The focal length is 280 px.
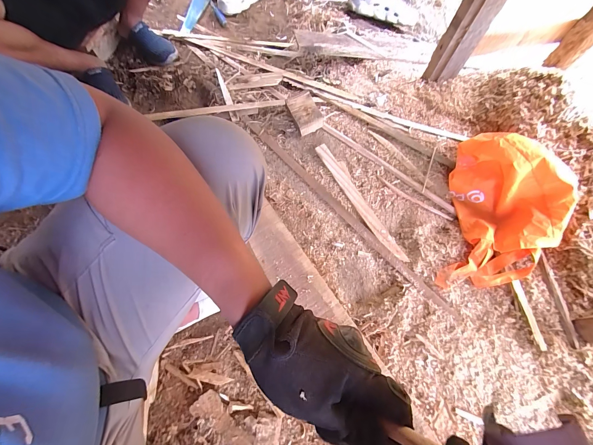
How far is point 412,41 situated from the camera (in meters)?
1.147

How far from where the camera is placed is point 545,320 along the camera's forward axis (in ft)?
2.158

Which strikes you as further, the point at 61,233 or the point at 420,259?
the point at 420,259

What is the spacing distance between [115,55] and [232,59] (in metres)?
0.426

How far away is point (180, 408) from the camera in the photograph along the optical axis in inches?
23.13

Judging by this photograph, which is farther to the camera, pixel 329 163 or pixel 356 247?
pixel 329 163

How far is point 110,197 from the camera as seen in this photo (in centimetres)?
24.4

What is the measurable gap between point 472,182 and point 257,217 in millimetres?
691

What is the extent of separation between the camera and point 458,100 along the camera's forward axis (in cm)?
88.2

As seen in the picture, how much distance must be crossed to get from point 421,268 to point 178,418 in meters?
0.661

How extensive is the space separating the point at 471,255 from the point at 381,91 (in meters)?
0.621

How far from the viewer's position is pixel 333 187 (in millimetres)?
816

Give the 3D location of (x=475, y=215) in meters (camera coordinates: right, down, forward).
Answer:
(0.515, -0.021, 0.794)

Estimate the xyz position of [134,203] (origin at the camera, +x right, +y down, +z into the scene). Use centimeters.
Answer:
(-14.2, -1.7, 24.1)

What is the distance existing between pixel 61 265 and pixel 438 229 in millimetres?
818

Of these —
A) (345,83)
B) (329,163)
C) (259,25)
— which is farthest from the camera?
(259,25)

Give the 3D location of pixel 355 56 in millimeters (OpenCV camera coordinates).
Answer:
(215, -602, 1002)

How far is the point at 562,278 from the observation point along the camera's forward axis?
67.8cm

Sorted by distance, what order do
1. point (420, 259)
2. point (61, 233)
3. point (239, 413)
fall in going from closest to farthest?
point (61, 233), point (239, 413), point (420, 259)

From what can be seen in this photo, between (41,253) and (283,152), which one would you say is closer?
(41,253)

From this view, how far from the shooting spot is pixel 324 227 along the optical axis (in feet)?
2.509

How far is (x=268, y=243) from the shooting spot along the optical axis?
67.5cm
